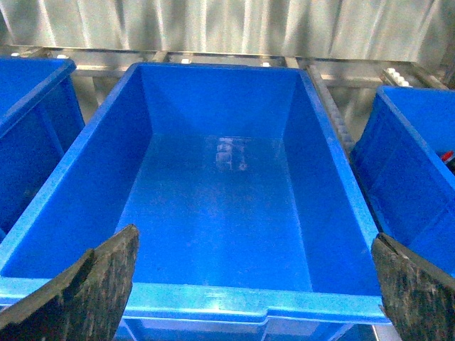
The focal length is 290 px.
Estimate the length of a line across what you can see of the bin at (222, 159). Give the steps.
Physical span ~ 35.3 cm
Opposite edges: (34, 200), (365, 202)
Span in the image = sqrt((365 - 34)**2 + (202 - 200)**2) = 331 px
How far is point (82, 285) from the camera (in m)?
0.073
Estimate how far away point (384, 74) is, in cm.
95.6
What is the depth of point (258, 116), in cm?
66.1
